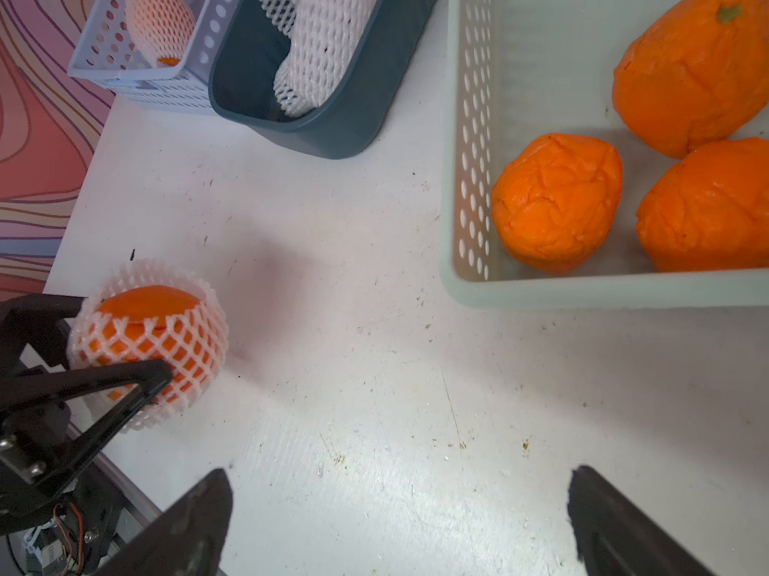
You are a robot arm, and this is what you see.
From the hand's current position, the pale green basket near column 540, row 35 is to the right.
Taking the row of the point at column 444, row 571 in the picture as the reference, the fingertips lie above it.
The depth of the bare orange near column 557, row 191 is 17.1 centimeters.
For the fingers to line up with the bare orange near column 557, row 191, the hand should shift 7.4 centimeters to the right.
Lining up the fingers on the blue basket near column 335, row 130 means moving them 5.4 centimeters to the left and 6.8 centimeters up.
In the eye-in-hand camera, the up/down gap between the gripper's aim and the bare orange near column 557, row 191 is 5.1 centimeters up.
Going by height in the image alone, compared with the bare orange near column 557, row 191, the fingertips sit lower.
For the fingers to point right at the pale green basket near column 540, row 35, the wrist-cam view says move up.
